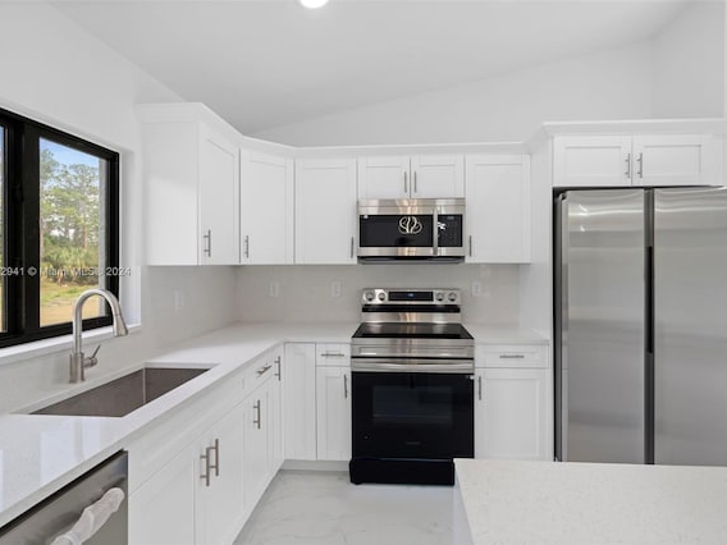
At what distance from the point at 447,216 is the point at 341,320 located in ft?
3.92

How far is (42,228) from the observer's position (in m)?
1.80

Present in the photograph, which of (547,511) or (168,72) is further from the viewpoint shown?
(168,72)

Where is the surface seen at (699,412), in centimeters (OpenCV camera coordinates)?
(183, 76, 227)

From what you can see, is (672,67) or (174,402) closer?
(174,402)

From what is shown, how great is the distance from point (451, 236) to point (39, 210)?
7.29 feet

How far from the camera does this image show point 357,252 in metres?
3.00

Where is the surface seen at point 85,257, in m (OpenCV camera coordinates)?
(-1.32, -0.07, 2.07)

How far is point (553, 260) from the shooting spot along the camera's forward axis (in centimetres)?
254

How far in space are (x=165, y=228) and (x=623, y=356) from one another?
2.58 m

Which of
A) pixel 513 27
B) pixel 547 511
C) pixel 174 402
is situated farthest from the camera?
pixel 513 27

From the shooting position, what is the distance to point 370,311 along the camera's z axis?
332cm

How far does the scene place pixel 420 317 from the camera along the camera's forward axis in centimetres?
328

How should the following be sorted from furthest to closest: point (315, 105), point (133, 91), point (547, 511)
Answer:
point (315, 105), point (133, 91), point (547, 511)

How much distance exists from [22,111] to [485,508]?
2013 mm

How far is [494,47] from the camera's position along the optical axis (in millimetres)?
2835

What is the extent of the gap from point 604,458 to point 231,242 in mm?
2503

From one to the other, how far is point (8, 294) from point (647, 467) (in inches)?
84.1

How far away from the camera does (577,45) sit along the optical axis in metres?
3.03

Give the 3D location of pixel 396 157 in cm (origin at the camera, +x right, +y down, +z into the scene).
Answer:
(23, -80, 298)

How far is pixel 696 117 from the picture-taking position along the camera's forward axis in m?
2.77

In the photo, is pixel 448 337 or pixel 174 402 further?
pixel 448 337

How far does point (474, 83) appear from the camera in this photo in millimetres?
3278
